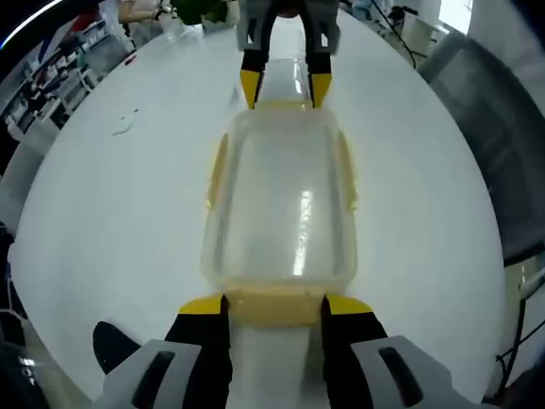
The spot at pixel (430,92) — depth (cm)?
25.5
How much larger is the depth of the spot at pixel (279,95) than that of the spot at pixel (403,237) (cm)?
9.9
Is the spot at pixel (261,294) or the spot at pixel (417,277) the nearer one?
spot at pixel (261,294)
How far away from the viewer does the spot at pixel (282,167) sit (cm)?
19.1
